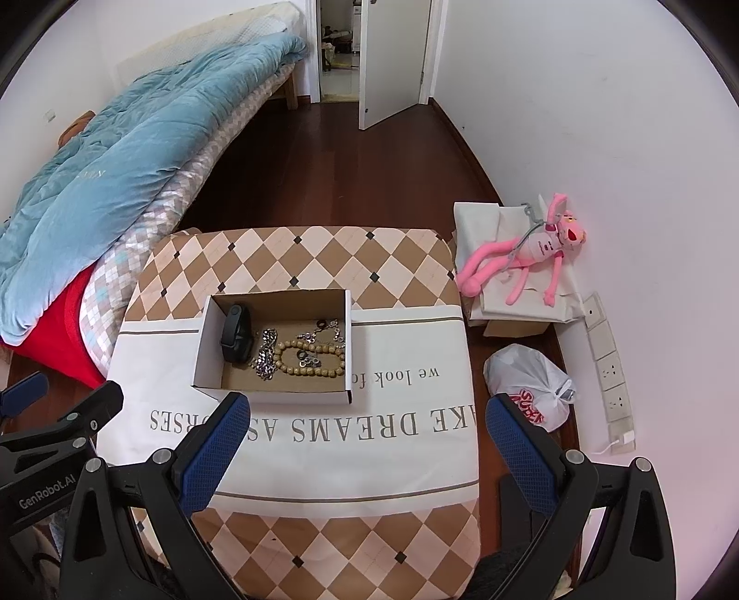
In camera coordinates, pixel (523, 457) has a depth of 7.5 cm.
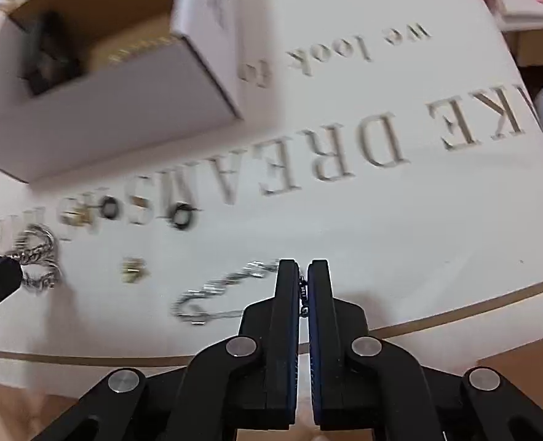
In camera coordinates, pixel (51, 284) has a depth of 21.1 cm.
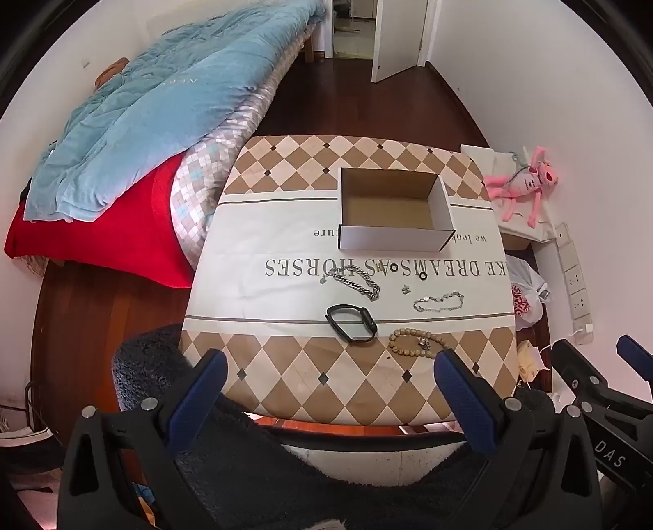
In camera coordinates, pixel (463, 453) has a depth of 26.4 cm.
